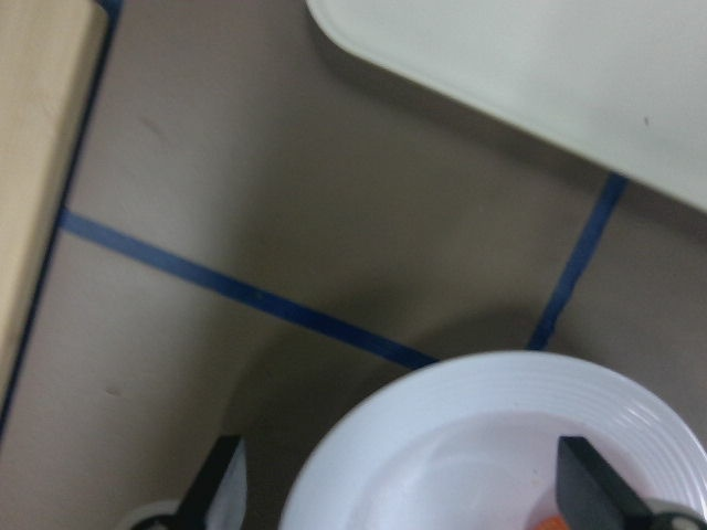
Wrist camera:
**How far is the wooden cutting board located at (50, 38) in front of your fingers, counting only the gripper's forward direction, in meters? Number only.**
0.107

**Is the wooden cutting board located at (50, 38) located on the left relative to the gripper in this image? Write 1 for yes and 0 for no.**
1

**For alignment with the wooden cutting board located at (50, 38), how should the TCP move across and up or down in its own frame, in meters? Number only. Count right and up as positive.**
[-0.164, 0.159]

